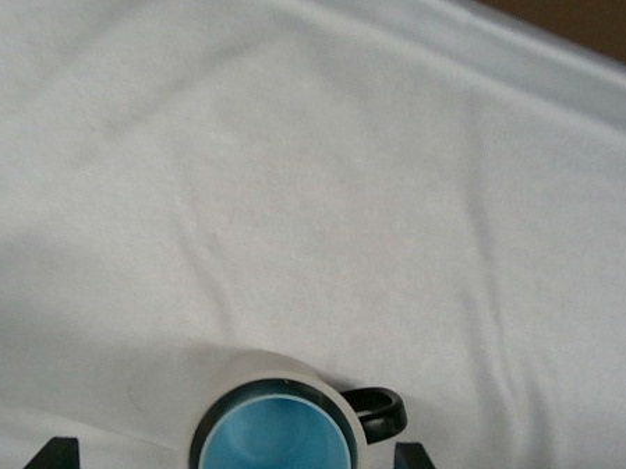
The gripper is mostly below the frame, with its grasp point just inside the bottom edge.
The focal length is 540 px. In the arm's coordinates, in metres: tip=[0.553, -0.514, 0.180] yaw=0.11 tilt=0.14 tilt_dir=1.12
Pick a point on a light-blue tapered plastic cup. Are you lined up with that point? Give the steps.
Light-blue tapered plastic cup: pixel (275, 455)
Going straight down, the gripper lands at: (236, 398)
Error right in the picture ≈ 0.023 m
Error up in the picture ≈ -0.050 m
Picture right, in the arm's axes = (cos(yaw), sin(yaw)) = (cos(0.11), sin(0.11)) = (0.994, 0.110)
Picture up, in the arm's axes = (-sin(yaw), cos(yaw)) = (-0.110, 0.994)
Move = error right × picture right + error up × picture up = 0.023 × (0.994, 0.110) + (-0.050) × (-0.110, 0.994) = (0.028, -0.047) m
New position = tip + move = (0.553, -0.514) + (0.028, -0.047) = (0.581, -0.561) m
Distance to move = √(0.028² + (-0.047)²) = 0.055 m
Lined up (within 0.02 m)? 0.055 ≥ 0.02, so no
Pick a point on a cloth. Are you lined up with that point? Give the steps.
Cloth: pixel (130, 151)
Going straight down, the gripper lands at: (236, 398)
Error right in the picture ≈ -0.065 m
Error up in the picture ≈ 0.139 m
Picture right, in the arm's axes = (cos(yaw), sin(yaw)) = (cos(0.11), sin(0.11)) = (0.994, 0.110)
Picture up, in the arm's axes = (-sin(yaw), cos(yaw)) = (-0.110, 0.994)
Move = error right × picture right + error up × picture up = -0.065 × (0.994, 0.110) + 0.139 × (-0.110, 0.994) = (-0.080, 0.131) m
New position = tip + move = (0.553, -0.514) + (-0.080, 0.131) = (0.473, -0.383) m
Distance to move = √((-0.080)² + 0.131²) = 0.153 m
Lined up (within 0.02 m)? 0.153 ≥ 0.02, so no
